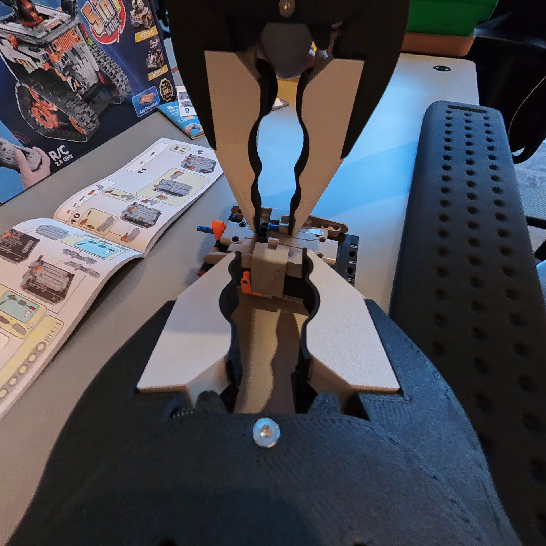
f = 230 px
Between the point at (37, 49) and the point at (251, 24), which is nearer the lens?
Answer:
point at (251, 24)
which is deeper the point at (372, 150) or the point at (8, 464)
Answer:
point at (372, 150)
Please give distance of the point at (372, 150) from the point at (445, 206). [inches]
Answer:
5.5
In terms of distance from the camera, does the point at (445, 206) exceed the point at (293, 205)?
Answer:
Yes
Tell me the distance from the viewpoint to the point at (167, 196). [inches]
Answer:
10.1
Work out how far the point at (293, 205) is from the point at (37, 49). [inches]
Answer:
13.0
